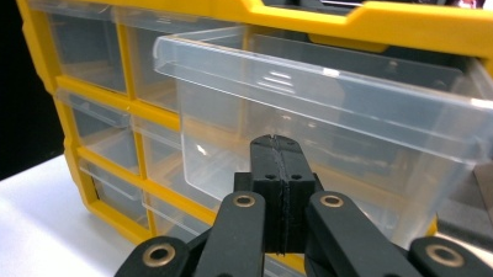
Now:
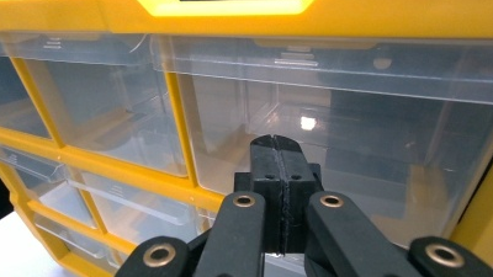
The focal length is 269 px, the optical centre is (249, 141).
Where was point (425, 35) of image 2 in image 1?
[411, 45]
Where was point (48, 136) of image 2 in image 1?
[124, 89]
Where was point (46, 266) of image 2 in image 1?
[75, 209]
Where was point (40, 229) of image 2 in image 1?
[82, 173]
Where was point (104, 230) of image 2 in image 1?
[144, 177]
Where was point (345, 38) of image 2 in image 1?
[367, 42]
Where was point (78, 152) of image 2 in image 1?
[145, 105]
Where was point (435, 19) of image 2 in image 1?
[416, 37]
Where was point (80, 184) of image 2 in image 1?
[143, 129]
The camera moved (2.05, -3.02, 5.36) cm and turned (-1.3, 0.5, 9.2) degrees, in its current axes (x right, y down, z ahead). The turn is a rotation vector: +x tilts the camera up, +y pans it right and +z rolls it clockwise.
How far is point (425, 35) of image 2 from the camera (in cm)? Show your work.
Same point in image 1: (411, 45)
Lens distortion: small
Without the rotation = (411, 45) rotated by (1.3, -0.5, -9.2) degrees = (391, 14)
Shift in x = 391 - 425 = -34 px
Pixels from centre = 391 - 249 = 142 px
Depth = (focal length * move right - pixels from centre * move ahead) / shift = (269 * 2.05 - 142 * 5.36) / (-34) = (551.45 - 761.12) / (-34) = -209.67 / (-34) = 6.2 cm
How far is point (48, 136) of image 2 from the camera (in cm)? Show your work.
Same point in image 1: (124, 89)
Lens distortion: small
Without the rotation = (124, 89) rotated by (1.3, -0.5, -9.2) degrees = (113, 103)
Shift in x = 113 - 48 = 65 px
Pixels from centre = 113 - 249 = -136 px
Depth = (focal length * move right - pixels from centre * move ahead) / shift = (269 * 2.05 - (-136) * 5.36) / 65 = (551.45 - (-728.96)) / 65 = 1280.41 / 65 = 19.7 cm
